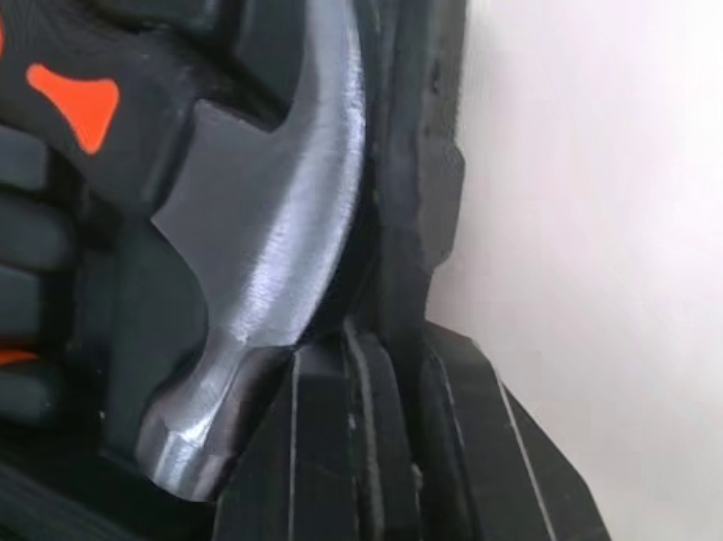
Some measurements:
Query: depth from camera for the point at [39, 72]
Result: approximately 112 mm
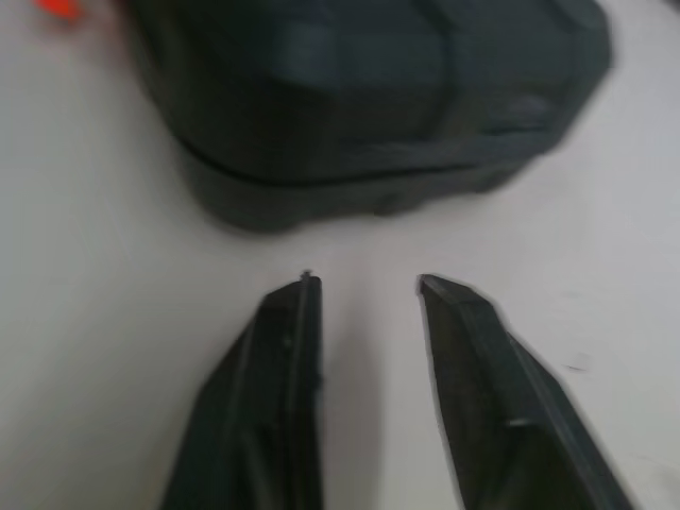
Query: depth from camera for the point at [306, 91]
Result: approximately 82 mm
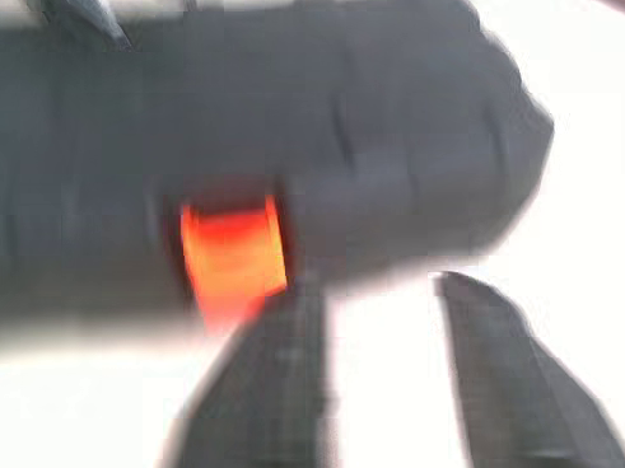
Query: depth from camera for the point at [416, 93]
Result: approximately 187 mm
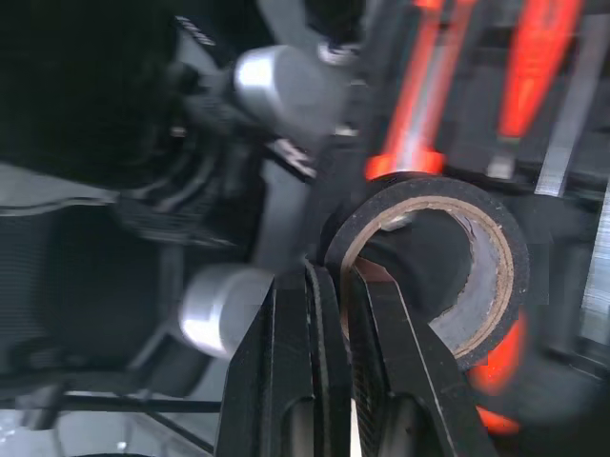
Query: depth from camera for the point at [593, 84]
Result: approximately 153 mm
